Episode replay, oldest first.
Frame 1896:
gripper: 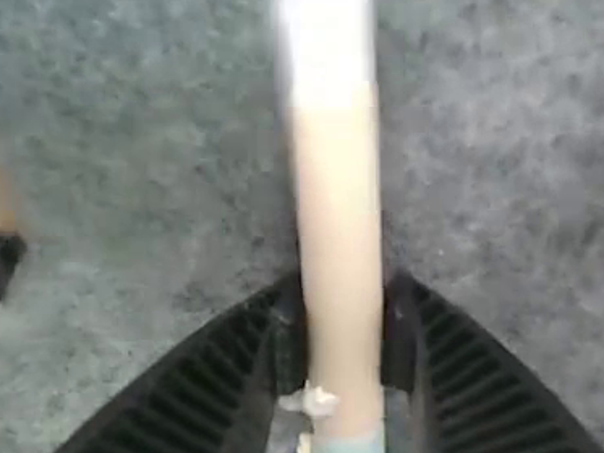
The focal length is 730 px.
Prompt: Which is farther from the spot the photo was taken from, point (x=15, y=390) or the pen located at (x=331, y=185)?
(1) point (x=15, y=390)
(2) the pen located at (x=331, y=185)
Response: 1

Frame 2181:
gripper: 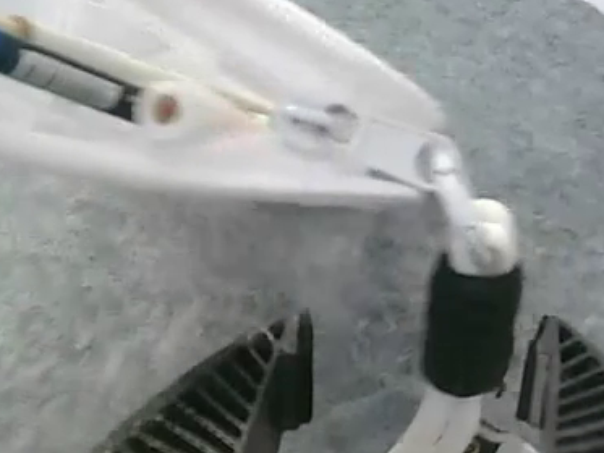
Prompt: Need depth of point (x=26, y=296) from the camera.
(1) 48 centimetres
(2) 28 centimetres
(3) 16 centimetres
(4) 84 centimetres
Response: 2

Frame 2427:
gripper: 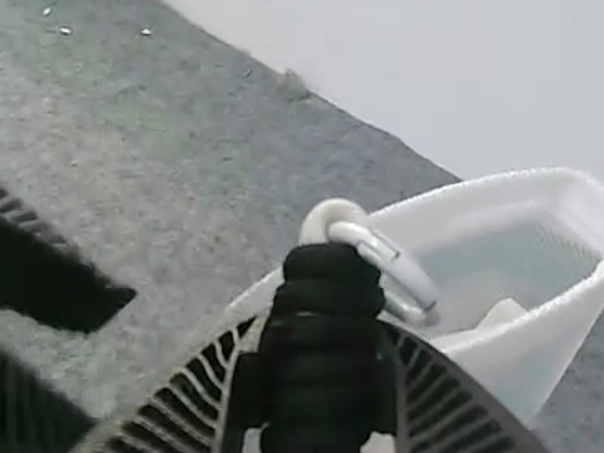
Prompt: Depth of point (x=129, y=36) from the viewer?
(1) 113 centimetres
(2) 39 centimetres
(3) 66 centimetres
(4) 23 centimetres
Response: 3

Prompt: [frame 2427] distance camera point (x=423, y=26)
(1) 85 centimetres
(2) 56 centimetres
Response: 2

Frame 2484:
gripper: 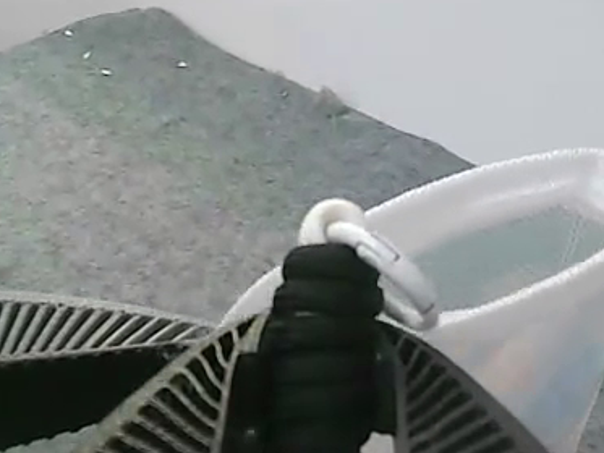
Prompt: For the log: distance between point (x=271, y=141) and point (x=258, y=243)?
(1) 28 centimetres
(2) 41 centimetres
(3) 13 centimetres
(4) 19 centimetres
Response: 3

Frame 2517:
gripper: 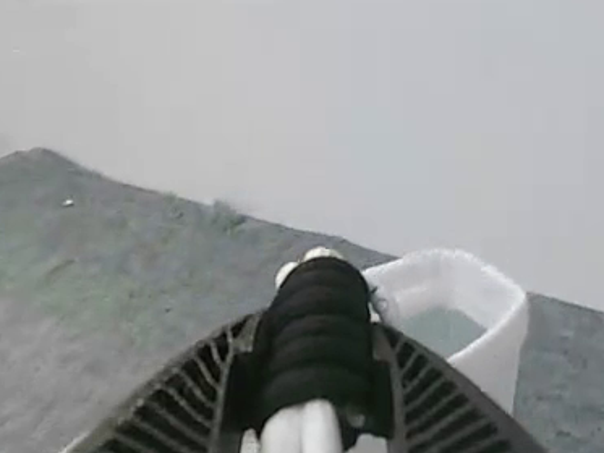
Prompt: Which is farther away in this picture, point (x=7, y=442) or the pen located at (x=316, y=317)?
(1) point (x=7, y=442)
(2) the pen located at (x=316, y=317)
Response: 1

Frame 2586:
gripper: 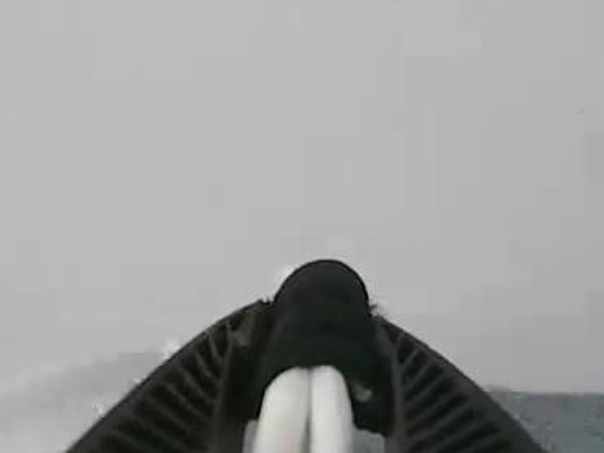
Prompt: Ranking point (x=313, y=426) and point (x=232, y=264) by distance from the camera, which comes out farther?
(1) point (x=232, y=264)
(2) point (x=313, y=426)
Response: 1

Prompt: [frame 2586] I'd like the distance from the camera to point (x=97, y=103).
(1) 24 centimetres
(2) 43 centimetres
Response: 2

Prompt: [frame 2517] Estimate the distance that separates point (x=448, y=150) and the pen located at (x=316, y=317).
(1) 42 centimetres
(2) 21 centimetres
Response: 1

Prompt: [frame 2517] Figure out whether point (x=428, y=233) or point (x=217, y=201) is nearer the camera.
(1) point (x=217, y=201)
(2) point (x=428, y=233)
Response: 2

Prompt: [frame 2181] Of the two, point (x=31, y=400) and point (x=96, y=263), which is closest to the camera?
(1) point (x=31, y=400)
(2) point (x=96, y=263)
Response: 1

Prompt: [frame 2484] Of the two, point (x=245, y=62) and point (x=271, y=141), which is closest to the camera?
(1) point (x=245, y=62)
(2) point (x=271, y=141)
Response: 2

